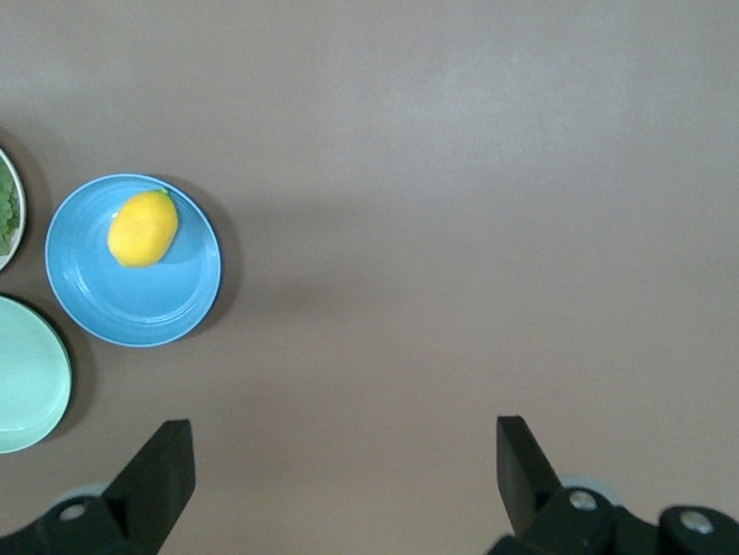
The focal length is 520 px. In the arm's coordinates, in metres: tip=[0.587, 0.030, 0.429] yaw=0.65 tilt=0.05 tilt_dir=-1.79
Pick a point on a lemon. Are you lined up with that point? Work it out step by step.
Lemon: pixel (142, 231)
Going straight down, the gripper lands at: (381, 233)
Error right in the picture ≈ -0.245 m
Error up in the picture ≈ 0.014 m
Picture right, in the arm's axes = (cos(yaw), sin(yaw)) = (cos(0.65), sin(0.65)) = (0.796, 0.605)
Picture up, in the arm's axes = (-sin(yaw), cos(yaw)) = (-0.605, 0.796)
Move = error right × picture right + error up × picture up = -0.245 × (0.796, 0.605) + 0.014 × (-0.605, 0.796) = (-0.203, -0.137) m
Target = tip + move = (0.587, 0.030) + (-0.203, -0.137) = (0.384, -0.107) m
Distance to move = √((-0.203)² + (-0.137)²) = 0.245 m
Lined up (within 0.02 m)? 0.245 ≥ 0.02, so no
